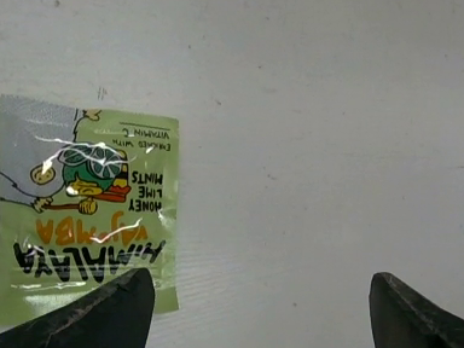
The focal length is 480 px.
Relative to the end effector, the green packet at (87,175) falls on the left.
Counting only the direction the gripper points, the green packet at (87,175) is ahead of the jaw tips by 8.6 centimeters.
